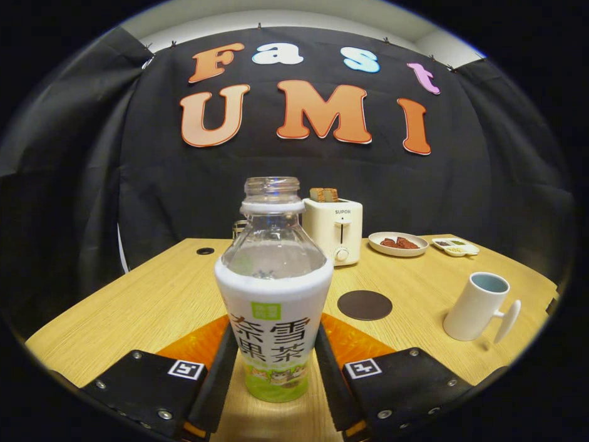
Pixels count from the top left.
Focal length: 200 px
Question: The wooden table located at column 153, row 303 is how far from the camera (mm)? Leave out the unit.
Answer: 261

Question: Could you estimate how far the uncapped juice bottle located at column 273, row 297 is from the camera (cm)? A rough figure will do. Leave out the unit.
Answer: 8

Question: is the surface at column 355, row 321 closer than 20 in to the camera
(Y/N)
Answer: Y

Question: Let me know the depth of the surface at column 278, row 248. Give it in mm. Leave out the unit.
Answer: 90

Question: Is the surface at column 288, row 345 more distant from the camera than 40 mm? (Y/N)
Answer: Y

